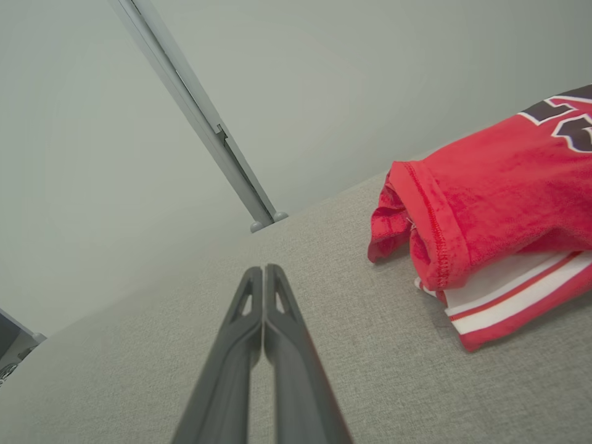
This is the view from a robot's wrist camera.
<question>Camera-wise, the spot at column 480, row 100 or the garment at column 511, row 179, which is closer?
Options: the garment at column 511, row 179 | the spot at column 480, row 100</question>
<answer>the garment at column 511, row 179</answer>
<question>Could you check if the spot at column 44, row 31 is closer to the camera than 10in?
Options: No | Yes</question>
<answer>No</answer>
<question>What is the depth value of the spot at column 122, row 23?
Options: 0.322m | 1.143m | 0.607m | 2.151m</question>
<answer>0.607m</answer>
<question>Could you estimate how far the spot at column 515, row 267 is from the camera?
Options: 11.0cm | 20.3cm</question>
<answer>20.3cm</answer>
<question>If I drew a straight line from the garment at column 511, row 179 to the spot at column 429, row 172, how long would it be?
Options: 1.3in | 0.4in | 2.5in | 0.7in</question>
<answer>2.5in</answer>
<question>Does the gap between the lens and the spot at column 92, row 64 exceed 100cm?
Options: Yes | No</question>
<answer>No</answer>
